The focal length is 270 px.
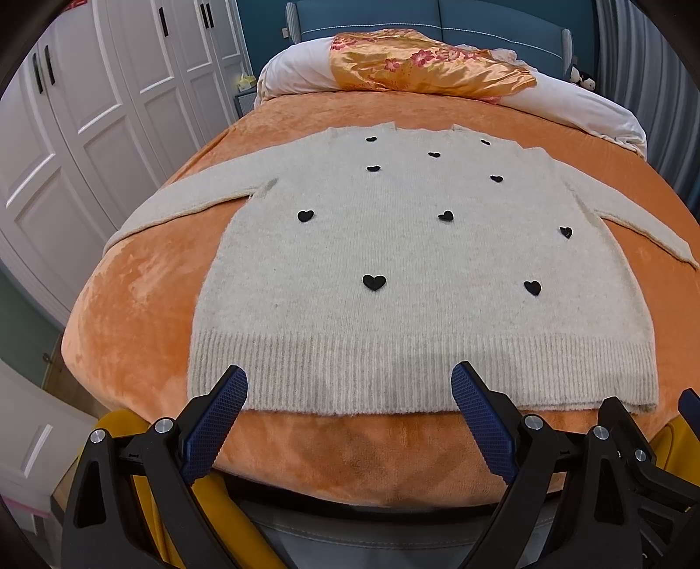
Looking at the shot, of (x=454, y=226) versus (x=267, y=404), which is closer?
(x=267, y=404)

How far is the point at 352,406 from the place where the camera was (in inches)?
6.73

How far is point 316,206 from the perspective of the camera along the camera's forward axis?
30.4cm

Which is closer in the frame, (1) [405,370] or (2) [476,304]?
(1) [405,370]

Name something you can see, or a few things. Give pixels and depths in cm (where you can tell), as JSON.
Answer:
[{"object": "orange floral cloth", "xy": [420, 61]}, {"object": "orange blanket", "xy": [145, 307], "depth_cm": 24.5}, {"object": "cream knit sweater", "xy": [416, 254], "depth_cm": 24.6}]

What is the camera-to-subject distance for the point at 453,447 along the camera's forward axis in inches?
6.01

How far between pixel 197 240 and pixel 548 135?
33.23 inches

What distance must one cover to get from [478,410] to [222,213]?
0.378 m

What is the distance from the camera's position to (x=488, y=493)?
0.426 ft

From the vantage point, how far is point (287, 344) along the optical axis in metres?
0.200

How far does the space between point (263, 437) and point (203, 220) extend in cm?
30.6

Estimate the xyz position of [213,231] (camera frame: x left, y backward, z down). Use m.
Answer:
(0.184, -0.317, -0.081)

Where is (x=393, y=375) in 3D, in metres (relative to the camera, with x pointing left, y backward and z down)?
(-0.028, -0.180, 0.057)

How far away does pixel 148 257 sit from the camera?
0.985ft

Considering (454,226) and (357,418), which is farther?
(454,226)

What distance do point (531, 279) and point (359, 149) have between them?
0.325 m

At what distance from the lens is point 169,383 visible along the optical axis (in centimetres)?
19.2

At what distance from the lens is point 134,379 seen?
19.3 cm
